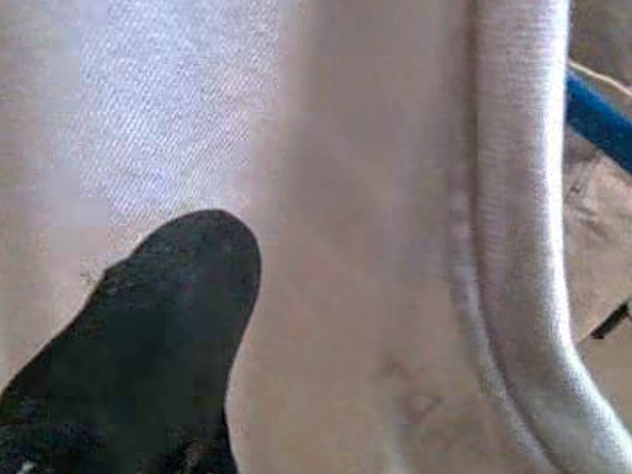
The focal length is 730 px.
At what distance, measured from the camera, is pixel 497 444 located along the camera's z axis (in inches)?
4.24

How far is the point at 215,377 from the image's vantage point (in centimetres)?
9.1

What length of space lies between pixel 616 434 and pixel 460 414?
24 mm

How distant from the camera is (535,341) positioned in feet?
0.307

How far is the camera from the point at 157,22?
0.388 feet

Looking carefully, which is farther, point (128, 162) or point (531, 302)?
point (128, 162)

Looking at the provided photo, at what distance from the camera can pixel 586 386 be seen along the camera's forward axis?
95mm

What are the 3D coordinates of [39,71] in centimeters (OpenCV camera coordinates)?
(-4.6, -2.8, 12.5)

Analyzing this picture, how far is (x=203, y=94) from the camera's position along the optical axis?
12.6cm

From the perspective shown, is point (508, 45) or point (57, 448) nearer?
point (57, 448)

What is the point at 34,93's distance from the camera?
12.7cm

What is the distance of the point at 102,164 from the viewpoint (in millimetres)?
131

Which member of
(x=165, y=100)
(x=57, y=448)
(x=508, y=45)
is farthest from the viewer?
(x=165, y=100)

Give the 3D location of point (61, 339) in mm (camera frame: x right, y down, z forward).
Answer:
(-25, 10, 75)

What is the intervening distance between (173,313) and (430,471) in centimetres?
6.8

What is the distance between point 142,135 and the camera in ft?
0.420

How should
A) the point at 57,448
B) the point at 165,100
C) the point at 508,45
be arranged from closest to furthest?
the point at 57,448 → the point at 508,45 → the point at 165,100

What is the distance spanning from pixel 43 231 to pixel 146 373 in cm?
7.8

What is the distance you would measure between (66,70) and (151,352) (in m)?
0.068

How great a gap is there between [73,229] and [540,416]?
0.089 metres

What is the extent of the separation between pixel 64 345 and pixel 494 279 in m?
0.052

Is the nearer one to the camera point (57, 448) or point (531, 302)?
point (57, 448)

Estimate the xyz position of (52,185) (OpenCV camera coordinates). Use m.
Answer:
(-0.047, -0.009, 0.135)
